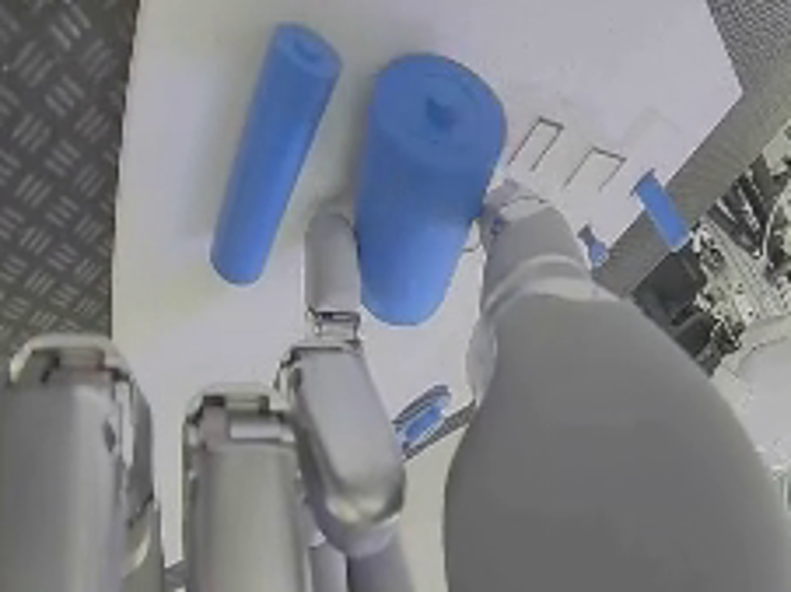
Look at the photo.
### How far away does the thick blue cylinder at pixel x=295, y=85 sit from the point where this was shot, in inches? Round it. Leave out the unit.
3

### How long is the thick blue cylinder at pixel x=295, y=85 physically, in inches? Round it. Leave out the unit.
2

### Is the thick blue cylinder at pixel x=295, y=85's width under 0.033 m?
yes

